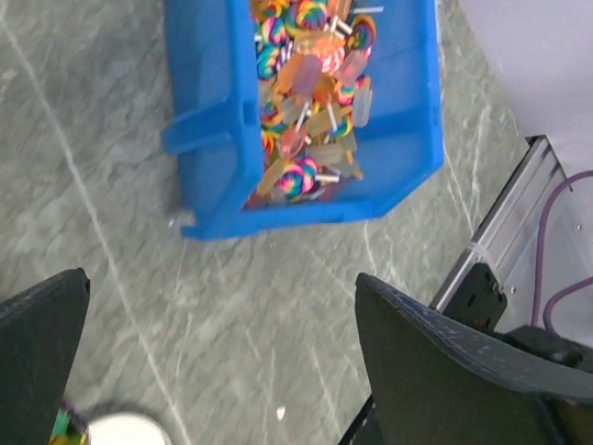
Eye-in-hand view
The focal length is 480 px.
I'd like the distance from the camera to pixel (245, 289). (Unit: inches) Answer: 14.3 in
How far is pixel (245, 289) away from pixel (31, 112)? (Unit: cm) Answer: 19.4 cm
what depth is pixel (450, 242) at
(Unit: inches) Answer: 20.2 in
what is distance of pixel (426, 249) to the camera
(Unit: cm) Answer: 49.0 cm
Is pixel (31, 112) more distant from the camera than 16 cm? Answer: yes
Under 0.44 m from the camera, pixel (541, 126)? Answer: no
